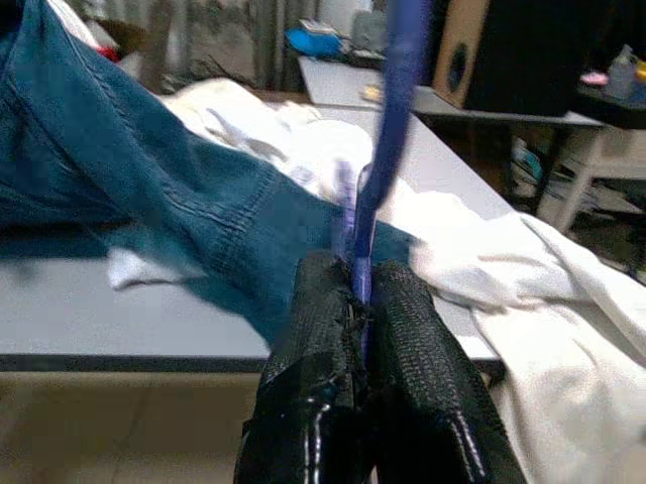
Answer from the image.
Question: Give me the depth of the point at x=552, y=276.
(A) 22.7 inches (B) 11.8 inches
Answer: B

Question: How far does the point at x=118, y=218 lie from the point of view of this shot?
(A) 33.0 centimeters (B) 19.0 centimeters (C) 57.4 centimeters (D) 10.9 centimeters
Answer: A

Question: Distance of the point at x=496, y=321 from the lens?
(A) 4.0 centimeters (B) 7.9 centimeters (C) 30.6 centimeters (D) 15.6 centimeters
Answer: C

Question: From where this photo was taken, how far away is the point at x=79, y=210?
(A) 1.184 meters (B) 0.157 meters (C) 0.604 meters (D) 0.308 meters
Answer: D

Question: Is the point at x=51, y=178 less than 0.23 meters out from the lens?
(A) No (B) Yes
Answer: A

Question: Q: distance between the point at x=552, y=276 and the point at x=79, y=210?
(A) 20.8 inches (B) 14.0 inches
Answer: B

